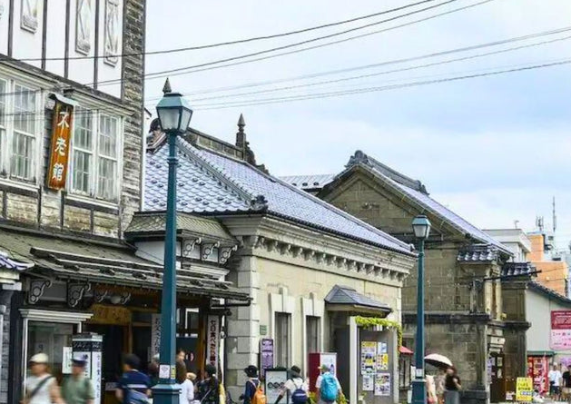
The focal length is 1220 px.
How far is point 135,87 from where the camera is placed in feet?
82.7

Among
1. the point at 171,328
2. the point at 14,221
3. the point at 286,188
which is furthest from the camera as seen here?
the point at 286,188

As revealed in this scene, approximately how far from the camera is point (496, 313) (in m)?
56.9

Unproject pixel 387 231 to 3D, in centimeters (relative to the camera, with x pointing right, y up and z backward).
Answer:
(447, -132, -5504)

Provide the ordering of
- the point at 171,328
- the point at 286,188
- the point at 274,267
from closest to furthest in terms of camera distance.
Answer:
the point at 171,328, the point at 274,267, the point at 286,188

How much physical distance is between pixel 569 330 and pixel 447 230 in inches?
345

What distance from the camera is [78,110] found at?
23.1 metres

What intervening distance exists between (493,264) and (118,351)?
1259 inches

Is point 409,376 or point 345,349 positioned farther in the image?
point 409,376

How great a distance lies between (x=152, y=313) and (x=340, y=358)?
1058cm

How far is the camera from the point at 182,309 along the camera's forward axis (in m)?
26.3

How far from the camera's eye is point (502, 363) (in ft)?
194

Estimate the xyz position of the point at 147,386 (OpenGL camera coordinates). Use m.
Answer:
(-2.08, -2.78, -18.39)

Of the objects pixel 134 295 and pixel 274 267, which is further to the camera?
pixel 274 267

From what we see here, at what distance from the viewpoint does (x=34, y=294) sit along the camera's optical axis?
65.0ft

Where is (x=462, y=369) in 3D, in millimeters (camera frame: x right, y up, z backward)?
(7519, -7184, -53496)

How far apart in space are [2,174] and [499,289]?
4080 centimetres

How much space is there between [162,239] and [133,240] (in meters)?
0.67

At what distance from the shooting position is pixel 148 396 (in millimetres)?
18456

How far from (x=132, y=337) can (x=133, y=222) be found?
234 centimetres

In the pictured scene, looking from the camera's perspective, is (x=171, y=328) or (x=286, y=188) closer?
(x=171, y=328)

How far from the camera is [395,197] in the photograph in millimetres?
54829

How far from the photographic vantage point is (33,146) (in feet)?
70.9
